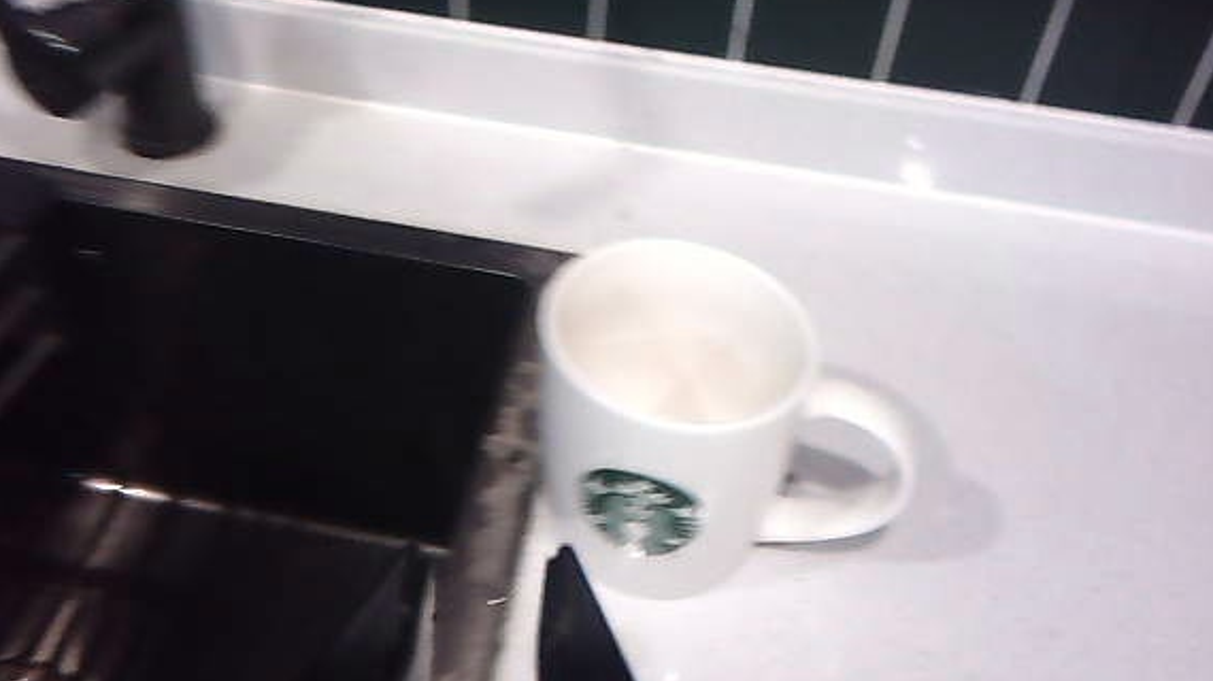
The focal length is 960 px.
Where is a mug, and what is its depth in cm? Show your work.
Position in the image: (726, 394)
Endpoints: (650, 239), (754, 541)
Size in pixels = sqrt((754 - 650)**2 + (541 - 239)**2) = 319 px
Real size ~ 10.7 cm
Depth = focal length * real size / size in pixels = 960 * 10.7 / 319 = 32.2 cm
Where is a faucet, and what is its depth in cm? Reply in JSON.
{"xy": [111, 39], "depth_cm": 45.1}
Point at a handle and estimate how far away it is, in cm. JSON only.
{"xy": [796, 518], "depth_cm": 33.6}
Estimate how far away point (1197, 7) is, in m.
0.478
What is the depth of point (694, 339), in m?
0.352
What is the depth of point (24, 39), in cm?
42.4
